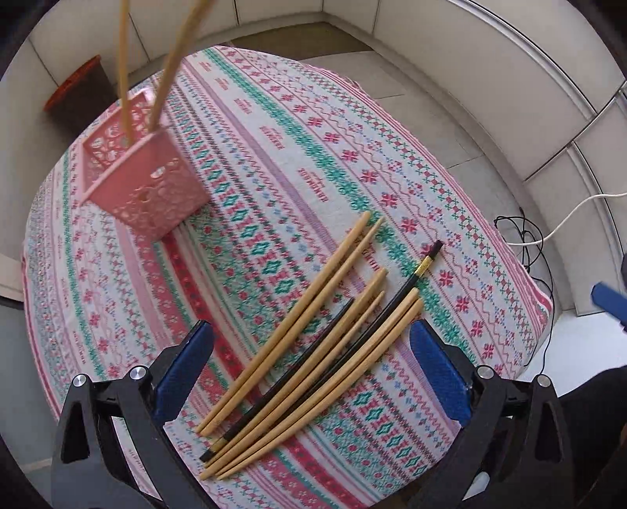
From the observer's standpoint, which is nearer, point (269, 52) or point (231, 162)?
point (231, 162)

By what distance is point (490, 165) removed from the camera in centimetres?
54.8

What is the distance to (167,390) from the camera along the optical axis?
63 millimetres

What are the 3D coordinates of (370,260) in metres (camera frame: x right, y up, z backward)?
(0.045, -0.003, -0.189)

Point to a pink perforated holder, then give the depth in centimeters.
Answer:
[141,184], 12.5 centimeters

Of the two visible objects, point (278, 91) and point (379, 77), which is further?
point (379, 77)

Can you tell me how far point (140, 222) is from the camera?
0.152m

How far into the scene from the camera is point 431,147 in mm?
549

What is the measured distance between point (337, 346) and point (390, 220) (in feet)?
0.369

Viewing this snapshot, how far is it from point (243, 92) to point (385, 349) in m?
0.318

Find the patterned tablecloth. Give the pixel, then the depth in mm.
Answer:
(352, 156), 215 mm

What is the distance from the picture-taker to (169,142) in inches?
4.61

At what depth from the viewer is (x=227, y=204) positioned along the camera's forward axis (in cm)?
19.9

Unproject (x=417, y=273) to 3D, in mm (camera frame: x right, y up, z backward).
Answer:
(84, -14, -182)

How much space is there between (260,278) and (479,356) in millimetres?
206

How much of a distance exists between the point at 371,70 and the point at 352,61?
8.4cm

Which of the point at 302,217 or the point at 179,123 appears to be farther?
the point at 179,123

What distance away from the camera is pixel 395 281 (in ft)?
0.606

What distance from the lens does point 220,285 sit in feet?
0.592
